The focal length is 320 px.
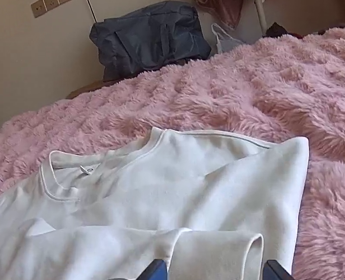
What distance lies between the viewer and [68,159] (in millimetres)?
453

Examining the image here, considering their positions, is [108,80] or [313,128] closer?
[313,128]

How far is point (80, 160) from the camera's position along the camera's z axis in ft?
1.443

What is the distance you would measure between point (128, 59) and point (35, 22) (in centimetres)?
68.6

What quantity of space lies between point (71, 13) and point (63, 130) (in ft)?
4.000

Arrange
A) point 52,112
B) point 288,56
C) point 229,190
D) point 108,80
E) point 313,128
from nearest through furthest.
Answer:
point 229,190 < point 313,128 < point 288,56 < point 52,112 < point 108,80

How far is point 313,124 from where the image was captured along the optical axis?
30.7 centimetres

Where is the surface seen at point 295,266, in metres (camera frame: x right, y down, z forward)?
(0.077, 0.079, 0.180)

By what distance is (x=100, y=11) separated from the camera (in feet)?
5.151

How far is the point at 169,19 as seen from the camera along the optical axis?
1.348 meters

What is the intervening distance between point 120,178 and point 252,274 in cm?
20.4

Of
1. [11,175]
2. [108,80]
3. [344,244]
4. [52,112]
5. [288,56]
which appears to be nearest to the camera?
[344,244]

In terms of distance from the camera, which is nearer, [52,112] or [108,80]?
[52,112]

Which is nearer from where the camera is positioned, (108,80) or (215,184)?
(215,184)

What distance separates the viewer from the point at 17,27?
5.352 ft

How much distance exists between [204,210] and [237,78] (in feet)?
1.203

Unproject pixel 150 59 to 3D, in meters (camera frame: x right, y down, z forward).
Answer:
(-0.104, -0.368, 1.428)

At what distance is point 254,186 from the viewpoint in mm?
262

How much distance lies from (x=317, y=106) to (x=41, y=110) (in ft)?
2.493

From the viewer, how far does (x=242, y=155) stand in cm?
31.6

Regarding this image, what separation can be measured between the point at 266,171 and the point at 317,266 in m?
0.111

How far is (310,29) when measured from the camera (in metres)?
1.402

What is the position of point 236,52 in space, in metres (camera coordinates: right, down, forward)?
(0.157, -0.225, 0.785)
